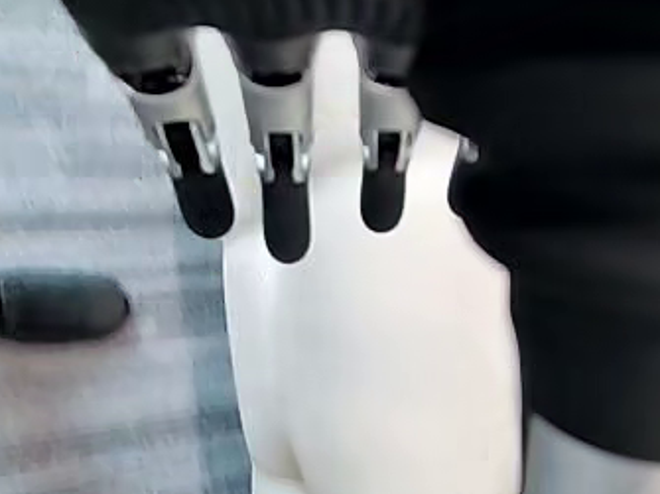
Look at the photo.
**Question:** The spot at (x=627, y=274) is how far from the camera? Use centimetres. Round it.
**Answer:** Roughly 6 centimetres from the viewpoint.

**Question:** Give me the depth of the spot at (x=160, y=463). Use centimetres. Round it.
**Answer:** Roughly 58 centimetres.

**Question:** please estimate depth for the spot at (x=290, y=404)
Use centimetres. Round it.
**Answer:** The camera is 38 centimetres from the spot at (x=290, y=404).

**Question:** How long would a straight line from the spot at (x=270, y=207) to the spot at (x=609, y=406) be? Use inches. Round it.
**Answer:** Looks like 5 inches.

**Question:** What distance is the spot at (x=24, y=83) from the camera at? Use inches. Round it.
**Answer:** About 24 inches from the camera.

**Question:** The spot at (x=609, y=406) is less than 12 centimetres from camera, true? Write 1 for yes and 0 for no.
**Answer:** 1

